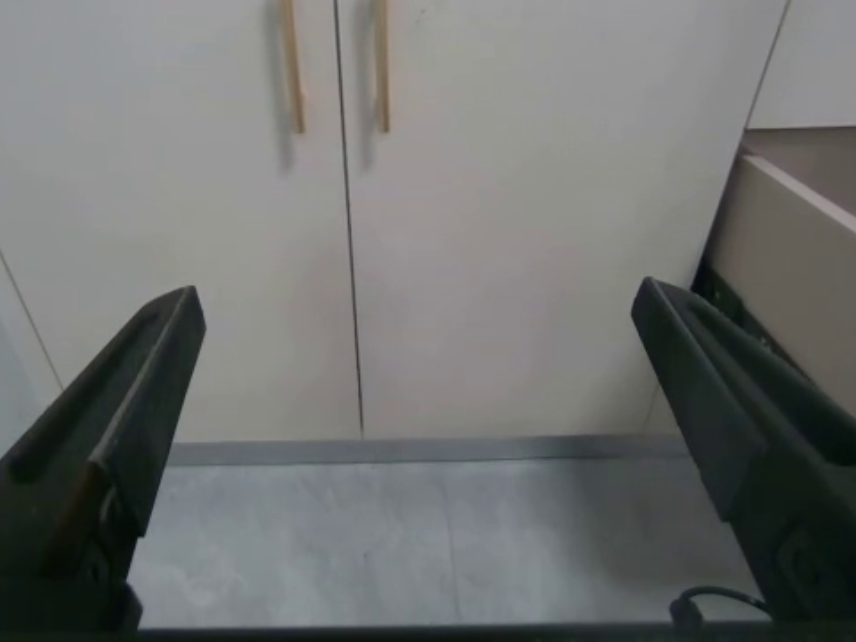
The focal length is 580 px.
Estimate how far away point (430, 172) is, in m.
0.615
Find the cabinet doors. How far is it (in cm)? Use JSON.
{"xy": [525, 197], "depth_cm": 63.3}
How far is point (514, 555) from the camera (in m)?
0.831
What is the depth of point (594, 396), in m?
0.816
